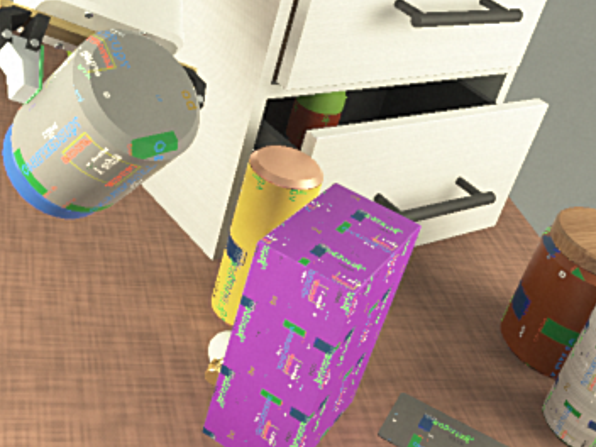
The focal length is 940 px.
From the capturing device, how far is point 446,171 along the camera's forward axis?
79.8cm

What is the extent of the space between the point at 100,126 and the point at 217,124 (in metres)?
0.28

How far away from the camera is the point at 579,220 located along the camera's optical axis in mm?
733

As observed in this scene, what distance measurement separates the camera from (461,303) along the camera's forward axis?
2.643ft

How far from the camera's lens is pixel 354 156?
0.71m

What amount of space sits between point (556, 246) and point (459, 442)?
0.555 ft

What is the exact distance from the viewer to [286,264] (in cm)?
52.2

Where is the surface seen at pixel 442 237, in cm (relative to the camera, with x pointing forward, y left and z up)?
(85.9, -13.1, -1.3)

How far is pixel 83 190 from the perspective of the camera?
1.626 ft

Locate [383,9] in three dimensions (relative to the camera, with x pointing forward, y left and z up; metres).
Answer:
(0.699, -0.063, 0.159)

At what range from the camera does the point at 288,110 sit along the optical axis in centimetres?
89.6

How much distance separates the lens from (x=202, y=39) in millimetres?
724
